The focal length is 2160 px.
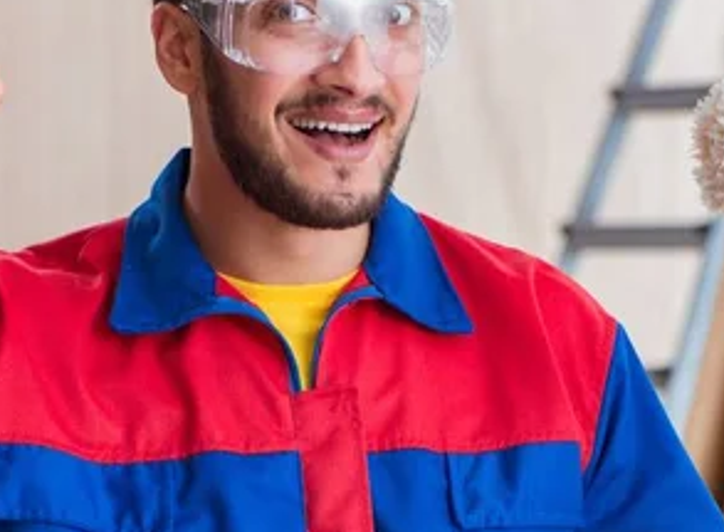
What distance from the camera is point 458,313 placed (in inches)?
76.2

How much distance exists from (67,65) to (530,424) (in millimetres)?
4151

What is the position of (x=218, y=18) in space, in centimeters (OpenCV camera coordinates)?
(-13, -22, 193)

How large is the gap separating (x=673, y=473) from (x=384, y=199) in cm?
36

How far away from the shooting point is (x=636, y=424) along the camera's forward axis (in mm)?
1960

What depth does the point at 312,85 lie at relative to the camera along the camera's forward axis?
1.88 m

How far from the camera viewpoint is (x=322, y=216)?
6.16ft

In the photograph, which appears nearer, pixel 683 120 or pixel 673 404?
pixel 673 404

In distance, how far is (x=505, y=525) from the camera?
185 cm

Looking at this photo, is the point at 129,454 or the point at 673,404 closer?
the point at 129,454

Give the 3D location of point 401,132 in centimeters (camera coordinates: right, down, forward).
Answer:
(3, -12, 190)

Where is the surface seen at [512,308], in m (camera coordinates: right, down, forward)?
(0.14, 0.04, 1.96)

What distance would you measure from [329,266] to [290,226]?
0.17 ft

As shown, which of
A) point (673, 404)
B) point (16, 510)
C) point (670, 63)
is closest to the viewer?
point (16, 510)

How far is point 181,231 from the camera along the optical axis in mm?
1954

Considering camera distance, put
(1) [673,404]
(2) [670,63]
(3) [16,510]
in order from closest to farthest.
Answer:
(3) [16,510]
(1) [673,404]
(2) [670,63]

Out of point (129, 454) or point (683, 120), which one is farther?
point (683, 120)

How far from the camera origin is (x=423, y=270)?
1.95 m

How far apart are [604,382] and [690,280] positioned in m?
3.88

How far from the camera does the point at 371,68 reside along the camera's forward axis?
1.86m

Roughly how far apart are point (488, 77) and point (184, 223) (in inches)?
156

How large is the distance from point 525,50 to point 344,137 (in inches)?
158

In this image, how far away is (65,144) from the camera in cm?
586
